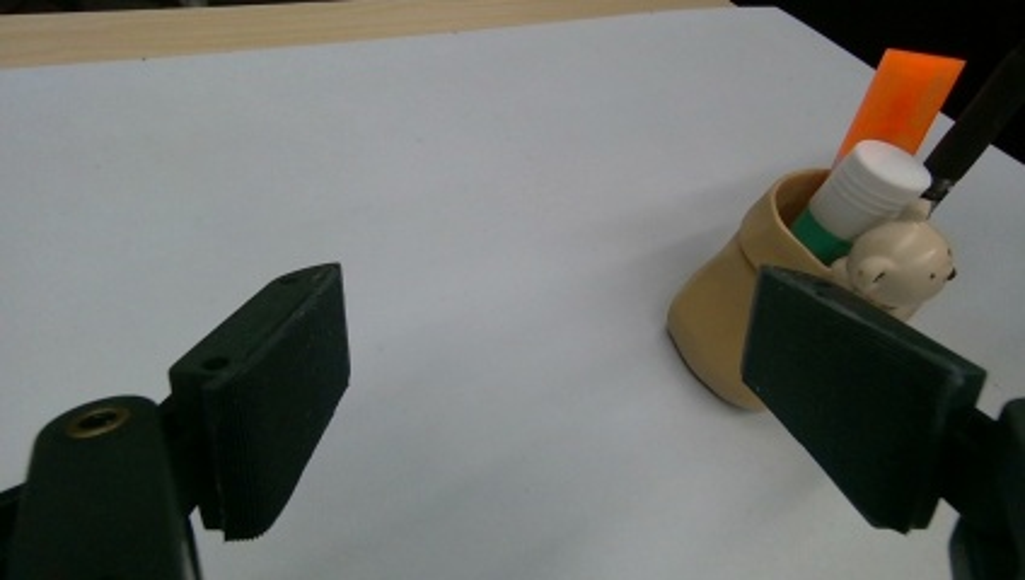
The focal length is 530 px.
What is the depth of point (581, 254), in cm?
26.9
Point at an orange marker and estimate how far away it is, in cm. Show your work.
Position in the image: (912, 80)
Endpoints: (867, 94), (930, 125)
Apparent size = √((930 - 867)² + (125 - 94)²) = 70 px
True size ≈ 2.6 cm
Depth = focal length × true size / apparent size = 530 × 2.6 / 70 = 19.7 cm
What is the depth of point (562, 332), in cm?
23.6
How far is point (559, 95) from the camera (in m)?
0.36
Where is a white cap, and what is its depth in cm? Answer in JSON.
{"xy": [881, 177], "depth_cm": 16.7}
